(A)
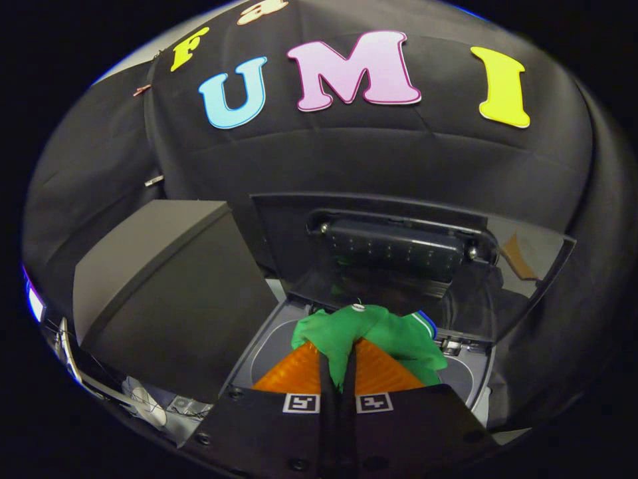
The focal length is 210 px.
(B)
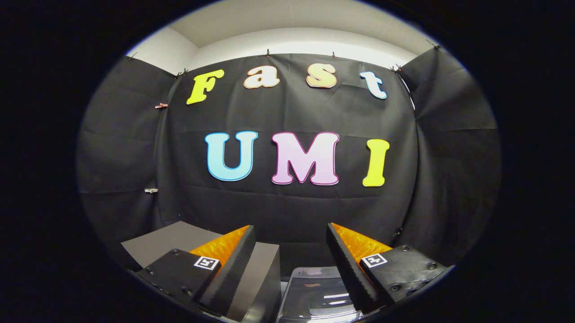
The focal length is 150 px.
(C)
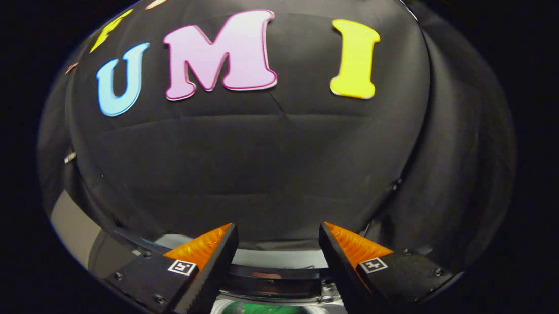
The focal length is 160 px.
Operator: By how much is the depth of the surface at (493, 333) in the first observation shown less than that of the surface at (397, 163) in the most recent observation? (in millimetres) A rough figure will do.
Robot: 398mm
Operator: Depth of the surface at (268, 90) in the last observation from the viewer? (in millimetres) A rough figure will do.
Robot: 445mm
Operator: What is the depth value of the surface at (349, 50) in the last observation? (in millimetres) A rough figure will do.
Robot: 370mm
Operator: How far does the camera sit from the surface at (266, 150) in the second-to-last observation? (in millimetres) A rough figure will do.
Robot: 753mm
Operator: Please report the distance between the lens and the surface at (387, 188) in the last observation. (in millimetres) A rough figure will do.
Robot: 660mm
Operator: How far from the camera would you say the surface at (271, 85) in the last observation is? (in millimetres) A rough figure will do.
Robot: 437mm
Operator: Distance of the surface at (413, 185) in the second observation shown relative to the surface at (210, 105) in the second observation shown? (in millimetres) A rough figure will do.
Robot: 1478mm
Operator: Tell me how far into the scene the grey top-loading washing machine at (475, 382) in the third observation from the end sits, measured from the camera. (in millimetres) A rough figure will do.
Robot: 190mm
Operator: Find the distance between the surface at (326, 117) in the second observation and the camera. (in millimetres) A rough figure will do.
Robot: 733mm
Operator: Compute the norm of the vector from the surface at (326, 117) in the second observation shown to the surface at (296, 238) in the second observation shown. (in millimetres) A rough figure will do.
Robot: 831mm
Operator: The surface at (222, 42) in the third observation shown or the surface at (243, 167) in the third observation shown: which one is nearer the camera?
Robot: The surface at (222, 42) in the third observation shown
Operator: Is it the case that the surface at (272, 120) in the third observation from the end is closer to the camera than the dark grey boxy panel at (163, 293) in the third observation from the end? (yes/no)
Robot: No
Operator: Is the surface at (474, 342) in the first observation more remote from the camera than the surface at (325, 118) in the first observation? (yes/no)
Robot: No
